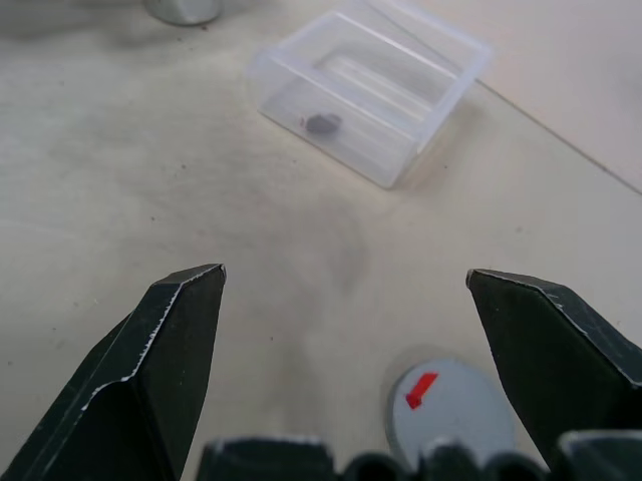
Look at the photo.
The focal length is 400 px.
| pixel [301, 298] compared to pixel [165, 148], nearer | pixel [301, 298] |
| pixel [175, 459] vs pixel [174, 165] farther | pixel [174, 165] |
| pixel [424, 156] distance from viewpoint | 23.8 cm |
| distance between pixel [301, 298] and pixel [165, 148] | 10.9 cm |
